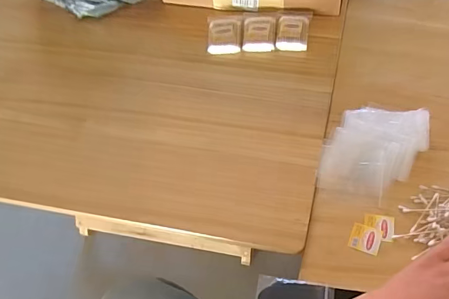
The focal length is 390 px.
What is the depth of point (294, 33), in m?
0.71
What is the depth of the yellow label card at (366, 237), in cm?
55.2
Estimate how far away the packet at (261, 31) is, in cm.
72.3
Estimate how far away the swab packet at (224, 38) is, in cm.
72.0
